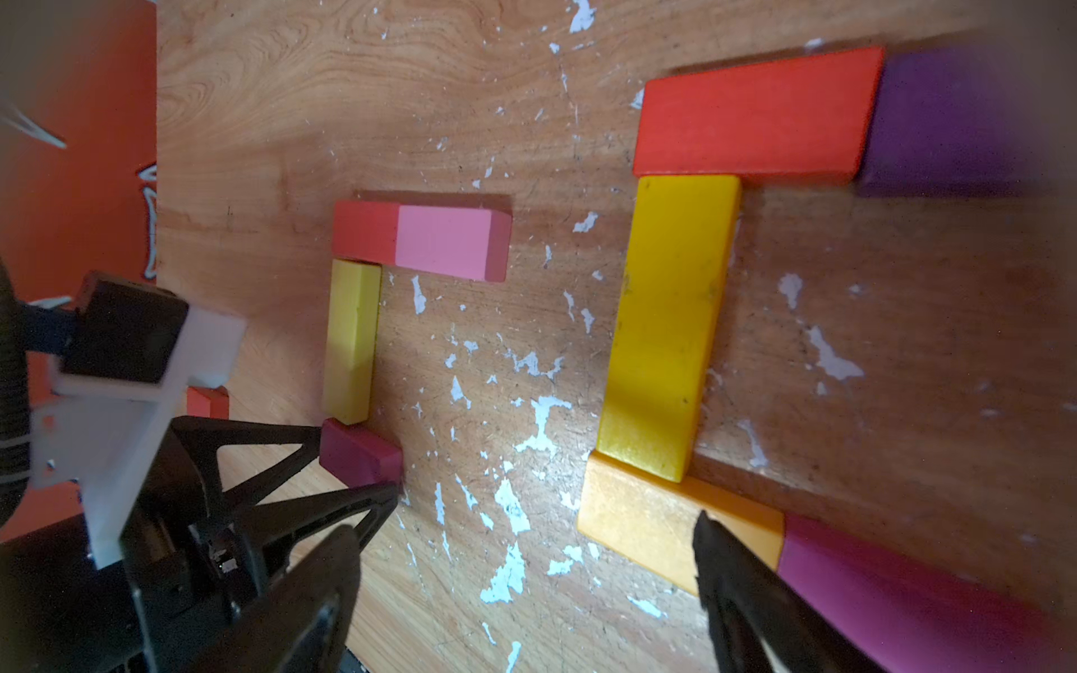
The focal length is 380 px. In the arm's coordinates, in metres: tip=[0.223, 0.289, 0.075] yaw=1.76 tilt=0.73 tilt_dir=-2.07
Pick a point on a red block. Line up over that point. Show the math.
Red block: at (364, 238)
Spot straight below the gripper: (604, 480)
Offset right in the picture ≈ -0.138 m
Offset up in the picture ≈ 0.093 m
Picture right, in the arm's axes = (cos(yaw), sin(yaw)) = (cos(1.76), sin(1.76)) = (-0.188, 0.982)
Picture up, in the arm's axes = (-sin(yaw), cos(yaw)) = (-0.982, -0.188)
Move = offset right × picture right + offset up × picture up = -0.138 × (-0.188, 0.982) + 0.093 × (-0.982, -0.188) = (-0.065, -0.153) m
New position = tip + move = (0.223, 0.289) + (-0.065, -0.153) = (0.158, 0.136) m
Length of the move = √((-0.065)² + (-0.153)²) = 0.166 m
Lined up before moving (within 0.02 m)? 0.166 ≥ 0.02, so no
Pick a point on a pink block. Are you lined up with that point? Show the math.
Pink block: at (446, 243)
Spot straight below the gripper: (604, 480)
Offset right in the picture ≈ -0.077 m
Offset up in the picture ≈ 0.085 m
Picture right, in the arm's axes = (cos(yaw), sin(yaw)) = (cos(1.76), sin(1.76)) = (-0.188, 0.982)
Picture up, in the arm's axes = (-sin(yaw), cos(yaw)) = (-0.982, -0.188)
Move = offset right × picture right + offset up × picture up = -0.077 × (-0.188, 0.982) + 0.085 × (-0.982, -0.188) = (-0.069, -0.092) m
New position = tip + move = (0.223, 0.289) + (-0.069, -0.092) = (0.154, 0.197) m
Length of the move = √((-0.069)² + (-0.092)²) = 0.115 m
Lined up (within 0.02 m)? 0.115 ≥ 0.02, so no
